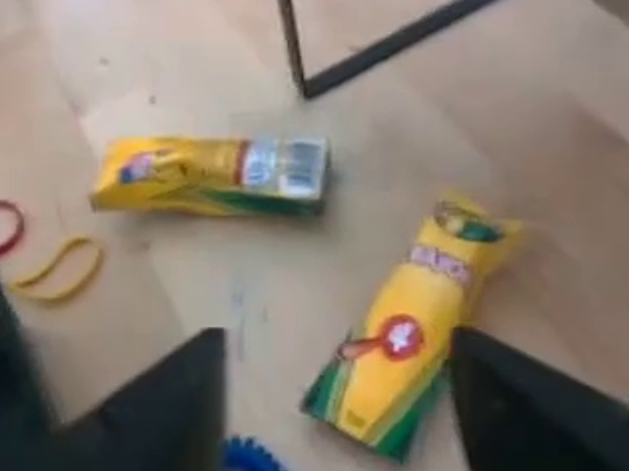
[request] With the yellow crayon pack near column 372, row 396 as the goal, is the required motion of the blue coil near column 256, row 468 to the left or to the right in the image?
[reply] right
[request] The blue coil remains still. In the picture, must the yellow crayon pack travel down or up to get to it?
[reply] down
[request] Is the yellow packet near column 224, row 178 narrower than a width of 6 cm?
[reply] yes
